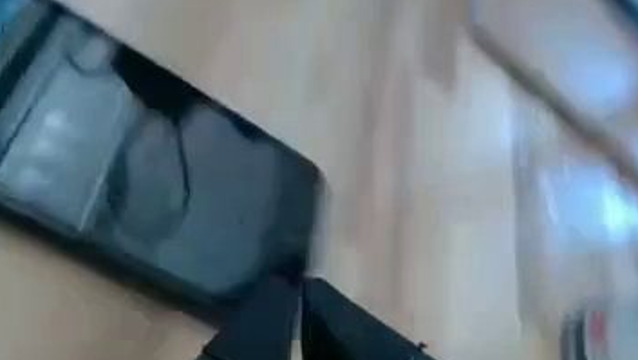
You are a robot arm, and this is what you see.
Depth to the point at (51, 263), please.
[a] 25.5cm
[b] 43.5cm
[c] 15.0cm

c

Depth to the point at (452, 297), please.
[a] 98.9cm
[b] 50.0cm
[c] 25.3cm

c

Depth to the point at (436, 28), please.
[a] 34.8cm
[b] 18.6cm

a

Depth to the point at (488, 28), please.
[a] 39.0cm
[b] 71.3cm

a

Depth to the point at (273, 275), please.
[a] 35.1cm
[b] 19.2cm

b

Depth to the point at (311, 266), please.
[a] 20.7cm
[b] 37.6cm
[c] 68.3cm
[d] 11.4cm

a

